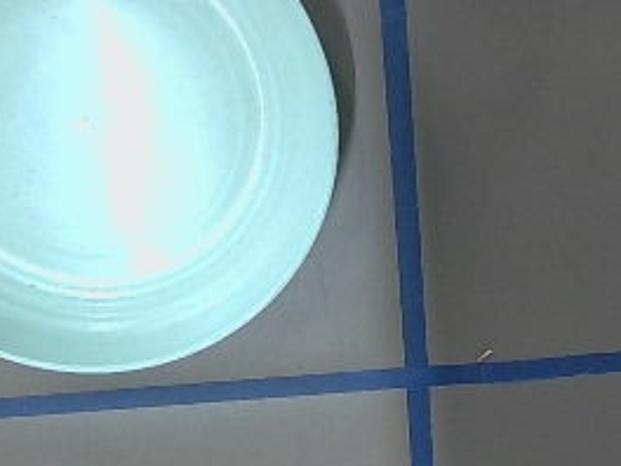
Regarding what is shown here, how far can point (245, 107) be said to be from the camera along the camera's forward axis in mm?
421

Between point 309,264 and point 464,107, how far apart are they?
3.58 inches

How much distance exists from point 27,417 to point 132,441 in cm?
4.7

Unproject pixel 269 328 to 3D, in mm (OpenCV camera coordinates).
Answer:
(-17, 40, 466)

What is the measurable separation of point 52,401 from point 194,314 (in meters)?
0.09

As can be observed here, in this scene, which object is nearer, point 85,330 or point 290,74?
point 290,74

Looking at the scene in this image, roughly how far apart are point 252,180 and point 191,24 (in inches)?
2.51

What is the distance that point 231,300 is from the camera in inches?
17.28

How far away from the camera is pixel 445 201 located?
44.3 cm

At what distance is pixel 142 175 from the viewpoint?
0.43 metres

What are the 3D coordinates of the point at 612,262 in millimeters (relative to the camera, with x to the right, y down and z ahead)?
(124, 12, 450)

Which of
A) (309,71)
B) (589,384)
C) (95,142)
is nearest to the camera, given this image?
(309,71)

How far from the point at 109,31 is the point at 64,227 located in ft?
0.27

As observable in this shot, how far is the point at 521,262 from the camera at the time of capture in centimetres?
45.1

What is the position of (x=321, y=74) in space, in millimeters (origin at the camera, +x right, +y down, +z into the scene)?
(4, -58, 403)

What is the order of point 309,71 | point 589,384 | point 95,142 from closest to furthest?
point 309,71, point 95,142, point 589,384

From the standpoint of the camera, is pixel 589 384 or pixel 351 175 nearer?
pixel 351 175

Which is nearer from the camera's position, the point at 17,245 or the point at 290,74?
the point at 290,74

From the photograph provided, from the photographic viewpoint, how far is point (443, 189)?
1.447 feet

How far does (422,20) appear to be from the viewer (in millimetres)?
416

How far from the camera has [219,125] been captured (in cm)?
42.6

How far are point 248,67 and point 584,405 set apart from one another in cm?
20.7

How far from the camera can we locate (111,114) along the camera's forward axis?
1.402ft
